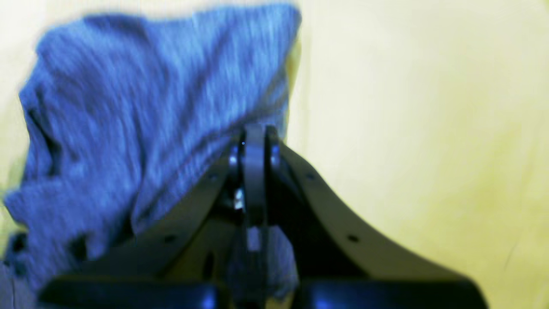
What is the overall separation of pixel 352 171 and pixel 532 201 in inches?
4.57

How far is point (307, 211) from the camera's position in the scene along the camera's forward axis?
0.07 metres

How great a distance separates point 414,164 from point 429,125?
2.8 centimetres

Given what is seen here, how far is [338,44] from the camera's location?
0.17 meters

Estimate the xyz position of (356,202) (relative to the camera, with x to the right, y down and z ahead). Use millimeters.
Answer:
(57, 32, 161)

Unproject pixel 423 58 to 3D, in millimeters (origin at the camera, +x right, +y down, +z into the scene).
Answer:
(102, -66, 159)

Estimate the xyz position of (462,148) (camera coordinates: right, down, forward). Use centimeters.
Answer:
(12.5, -0.4, 15.5)

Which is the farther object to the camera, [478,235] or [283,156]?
[478,235]

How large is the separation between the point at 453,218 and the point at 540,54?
12.3 centimetres

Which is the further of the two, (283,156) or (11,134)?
(11,134)

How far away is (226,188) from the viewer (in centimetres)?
9.0

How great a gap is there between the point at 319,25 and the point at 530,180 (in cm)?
17.4

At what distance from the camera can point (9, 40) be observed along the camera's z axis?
194 mm

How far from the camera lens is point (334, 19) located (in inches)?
6.54

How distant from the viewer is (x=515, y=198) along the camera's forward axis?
151 mm

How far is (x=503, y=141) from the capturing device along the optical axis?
15.3 centimetres

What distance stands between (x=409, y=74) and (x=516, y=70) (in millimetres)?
68

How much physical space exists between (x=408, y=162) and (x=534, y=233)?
91mm

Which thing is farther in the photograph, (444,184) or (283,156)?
(444,184)

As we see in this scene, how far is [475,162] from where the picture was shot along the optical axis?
15.4cm

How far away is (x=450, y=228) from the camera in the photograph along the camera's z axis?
0.15 metres
